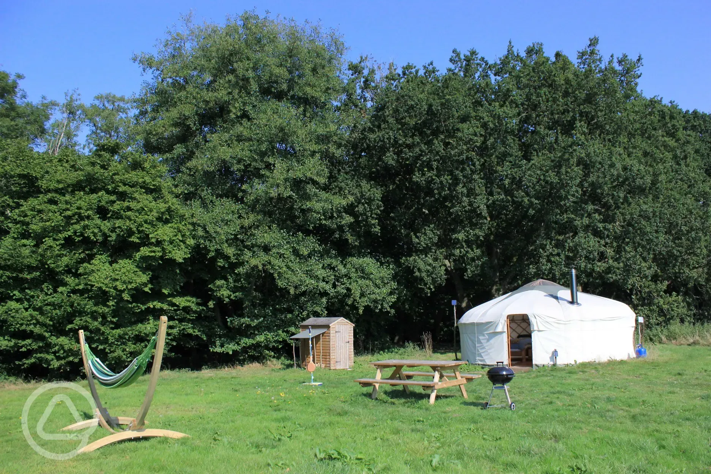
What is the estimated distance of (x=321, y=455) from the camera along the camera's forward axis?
5539 millimetres

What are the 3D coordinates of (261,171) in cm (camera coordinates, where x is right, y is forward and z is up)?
(-327, 1847, 227)

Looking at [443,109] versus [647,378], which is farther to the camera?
[443,109]

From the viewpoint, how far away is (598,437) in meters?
6.15

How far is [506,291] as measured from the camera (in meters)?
22.1

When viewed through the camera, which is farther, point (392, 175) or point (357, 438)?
point (392, 175)

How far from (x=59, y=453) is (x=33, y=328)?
10645mm

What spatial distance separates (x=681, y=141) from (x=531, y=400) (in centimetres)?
2443

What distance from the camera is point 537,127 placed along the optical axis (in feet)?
66.3

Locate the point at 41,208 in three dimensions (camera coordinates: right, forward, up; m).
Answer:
(-9.06, 15.35, 0.82)

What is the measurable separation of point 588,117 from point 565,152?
9.82 ft

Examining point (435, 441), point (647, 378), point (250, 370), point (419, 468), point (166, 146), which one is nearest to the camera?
point (419, 468)

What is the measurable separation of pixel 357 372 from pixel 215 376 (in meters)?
4.06

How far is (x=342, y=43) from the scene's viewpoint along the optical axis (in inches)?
857

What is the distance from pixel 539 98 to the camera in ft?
66.8

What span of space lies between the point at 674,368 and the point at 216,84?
16818 mm

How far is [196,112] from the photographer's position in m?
19.5

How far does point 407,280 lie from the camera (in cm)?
2175

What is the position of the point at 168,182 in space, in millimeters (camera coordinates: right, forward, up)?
(-6061, 17297, 1757)

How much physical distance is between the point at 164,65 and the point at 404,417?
1724 cm

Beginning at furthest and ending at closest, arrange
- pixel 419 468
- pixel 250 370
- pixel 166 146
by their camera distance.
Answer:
1. pixel 166 146
2. pixel 250 370
3. pixel 419 468

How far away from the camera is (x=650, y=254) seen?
20.1m

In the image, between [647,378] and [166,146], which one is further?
[166,146]
